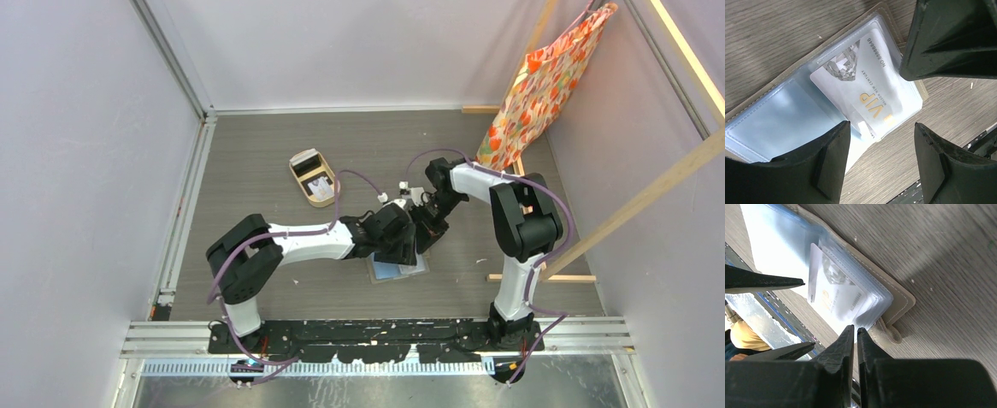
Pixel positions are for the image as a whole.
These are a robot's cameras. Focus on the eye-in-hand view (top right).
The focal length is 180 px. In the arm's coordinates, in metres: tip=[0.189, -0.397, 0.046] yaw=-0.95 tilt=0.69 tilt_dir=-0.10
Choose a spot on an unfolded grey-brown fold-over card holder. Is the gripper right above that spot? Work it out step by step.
Unfolded grey-brown fold-over card holder: pixel (768, 123)
Spot straight below the gripper: (873, 118)
Offset right in the image ≈ -0.078 m
Offset up in the image ≈ 0.011 m (as if seen from straight overhead; perspective puts the point's pixel below the landing spot)
Image right, in the arm's axes = (cos(yaw), sin(yaw)) = (cos(-0.95), sin(-0.95)) = (0.582, -0.813)
Image up, in the arm's axes = (-sin(yaw), cos(yaw)) = (0.813, 0.582)
Move = offset right × image right + offset up × image up = -0.078 × (0.582, -0.813) + 0.011 × (0.813, 0.582) = (-0.036, 0.070) m
New position = tip + move = (0.189, -0.397) + (-0.036, 0.070) = (0.153, -0.327) m
Distance to move = √((-0.036)² + 0.070²) = 0.079 m
Lined up (within 0.02 m)? 0.079 ≥ 0.02, so no
